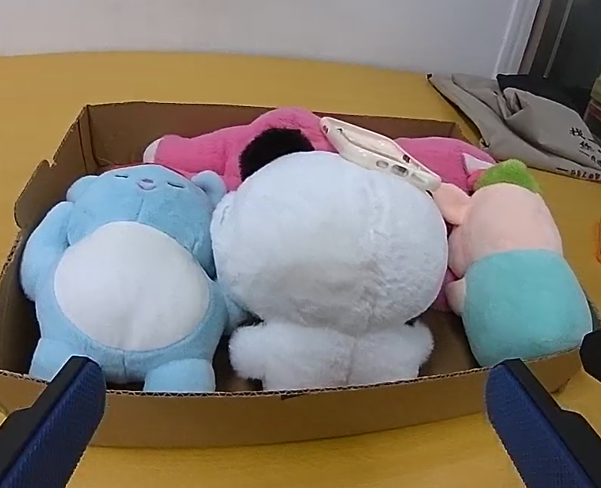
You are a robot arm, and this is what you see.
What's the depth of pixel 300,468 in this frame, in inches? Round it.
11 inches
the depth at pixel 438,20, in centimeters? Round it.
96 centimeters
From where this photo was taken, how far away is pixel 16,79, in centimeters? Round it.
71 centimeters
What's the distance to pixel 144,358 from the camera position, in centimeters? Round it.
27 centimeters
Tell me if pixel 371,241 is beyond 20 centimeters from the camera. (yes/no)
Yes
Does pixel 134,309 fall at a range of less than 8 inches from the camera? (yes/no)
No
